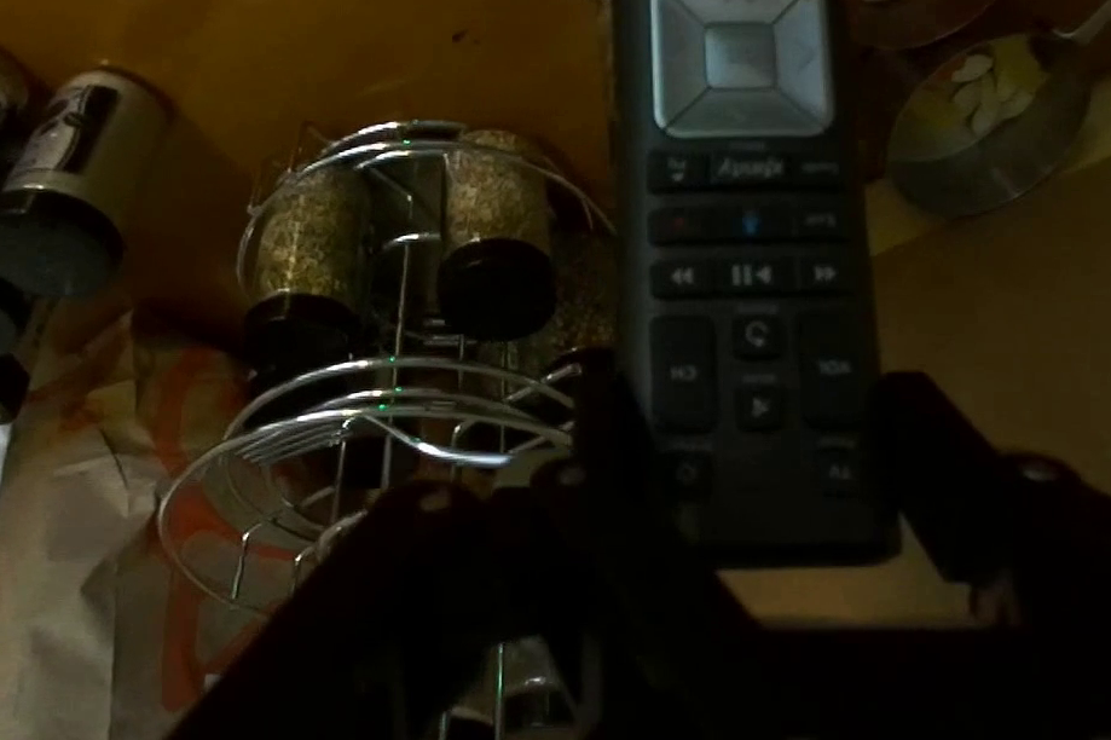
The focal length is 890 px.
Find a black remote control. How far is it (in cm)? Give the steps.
Pixel: (746, 266)
Endpoints: (622, 227), (862, 205)
Size in pixels = sqrt((862 - 622)^2 + (227 - 205)^2) = 241 px
Real size ≈ 4.5 cm
Distance = focal length * real size / size in pixels = 890 * 4.5 / 241 = 16.6 cm
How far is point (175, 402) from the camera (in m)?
0.46
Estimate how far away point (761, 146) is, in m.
0.17
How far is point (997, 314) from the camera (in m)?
0.39
